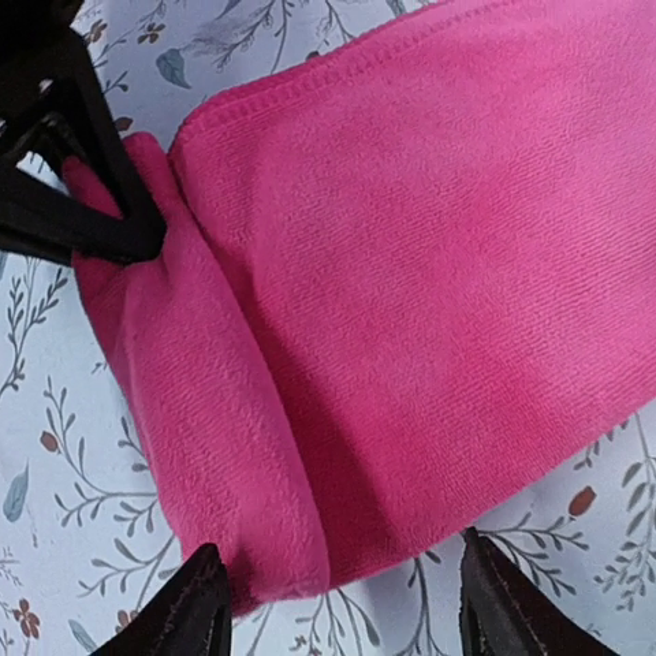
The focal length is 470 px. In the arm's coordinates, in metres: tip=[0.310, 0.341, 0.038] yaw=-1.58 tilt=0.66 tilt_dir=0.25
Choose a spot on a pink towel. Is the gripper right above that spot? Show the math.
Pink towel: at (480, 226)
Going straight down, the gripper lands at: (354, 548)
Error right in the picture ~ 0.035 m
Error up in the picture ~ 0.080 m
Picture right, in the arm's axes = (cos(yaw), sin(yaw)) = (cos(-1.58), sin(-1.58)) = (-0.009, -1.000)
Picture up, in the arm's axes = (-sin(yaw), cos(yaw)) = (1.000, -0.009)
Move = error right * picture right + error up * picture up = 0.035 * (-0.009, -1.000) + 0.080 * (1.000, -0.009) = (0.080, -0.036) m
Goal = tip + move = (0.310, 0.341) + (0.080, -0.036) = (0.390, 0.305) m
Length of the move = sqrt(0.080**2 + (-0.036)**2) = 0.088 m
Lined up (within 0.02 m)? 0.088 >= 0.02, so no
